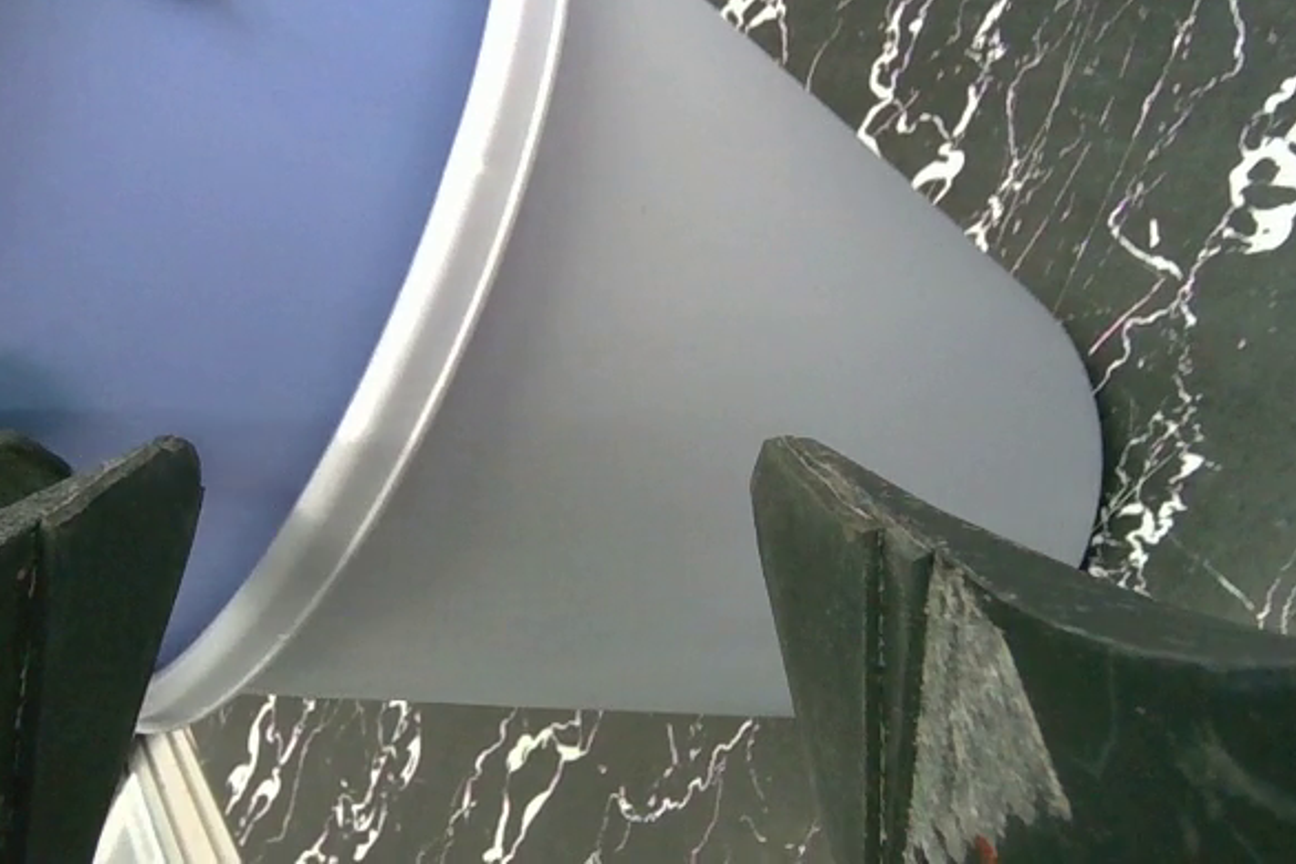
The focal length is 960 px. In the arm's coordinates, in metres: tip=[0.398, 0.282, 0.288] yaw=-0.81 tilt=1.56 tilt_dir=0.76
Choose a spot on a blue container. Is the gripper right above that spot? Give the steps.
Blue container: pixel (116, 180)
Where the gripper would land: (1115, 765)
Offset right in the picture ≈ -0.008 m
Offset up in the picture ≈ 0.023 m
Picture right, in the arm's axes = (cos(yaw), sin(yaw)) = (cos(-0.81), sin(-0.81)) = (0.689, -0.724)
Picture up, in the arm's axes = (-sin(yaw), cos(yaw)) = (0.724, 0.689)
Move = offset right × picture right + offset up × picture up = -0.008 × (0.689, -0.724) + 0.023 × (0.724, 0.689) = (0.011, 0.022) m
Goal = tip + move = (0.398, 0.282) + (0.011, 0.022) = (0.409, 0.304) m
Length of the move = √(0.011² + 0.022²) = 0.025 m
Lined up (within 0.02 m)? 0.025 ≥ 0.02, so no
